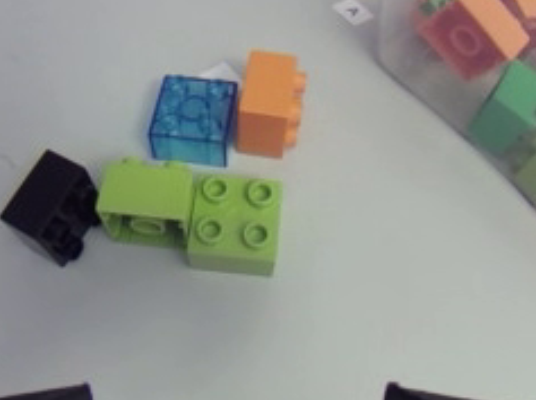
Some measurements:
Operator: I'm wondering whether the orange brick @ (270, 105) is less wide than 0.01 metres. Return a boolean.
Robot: False
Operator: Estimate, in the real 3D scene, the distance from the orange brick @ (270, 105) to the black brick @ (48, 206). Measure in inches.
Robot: 3.5 inches
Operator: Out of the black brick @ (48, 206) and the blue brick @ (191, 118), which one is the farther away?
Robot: The blue brick
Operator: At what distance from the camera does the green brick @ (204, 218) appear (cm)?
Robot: 18.1 centimetres
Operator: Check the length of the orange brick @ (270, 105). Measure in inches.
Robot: 1.7 inches
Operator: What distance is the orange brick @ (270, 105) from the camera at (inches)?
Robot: 7.3 inches
